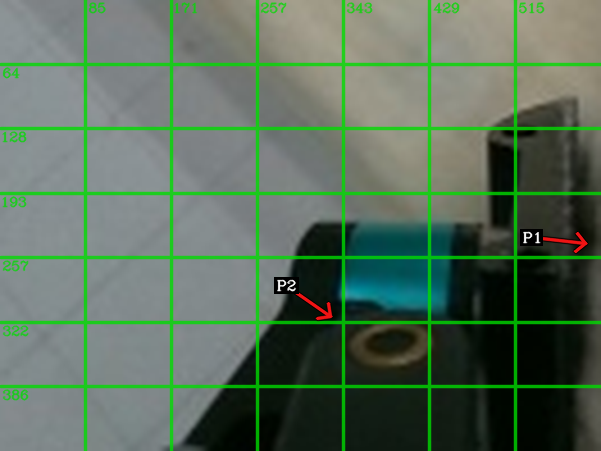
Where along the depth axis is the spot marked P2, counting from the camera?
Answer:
7.7 centimetres.
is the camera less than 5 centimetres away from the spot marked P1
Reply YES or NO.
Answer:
NO.
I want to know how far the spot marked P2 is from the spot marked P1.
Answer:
2.5 centimetres.
